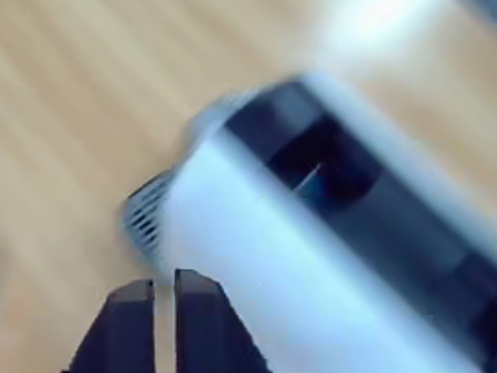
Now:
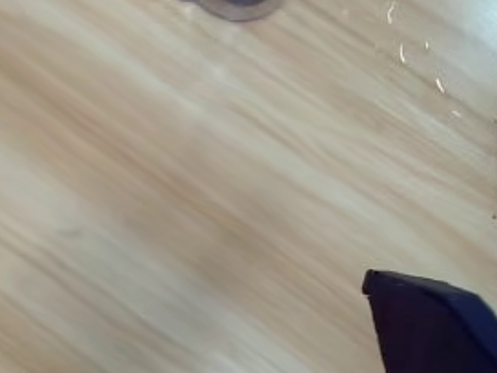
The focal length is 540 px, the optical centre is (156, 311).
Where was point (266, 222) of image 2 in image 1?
out of view
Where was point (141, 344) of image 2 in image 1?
out of view
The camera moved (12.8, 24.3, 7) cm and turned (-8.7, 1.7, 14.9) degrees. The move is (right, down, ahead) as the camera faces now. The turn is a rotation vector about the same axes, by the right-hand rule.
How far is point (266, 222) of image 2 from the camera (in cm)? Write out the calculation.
Match in image 1: out of view, so can't triangulate
Estimated depth ≈ 32.2 cm
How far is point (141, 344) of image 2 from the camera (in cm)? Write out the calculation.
Match in image 1: out of view, so can't triangulate
Estimated depth ≈ 31.4 cm
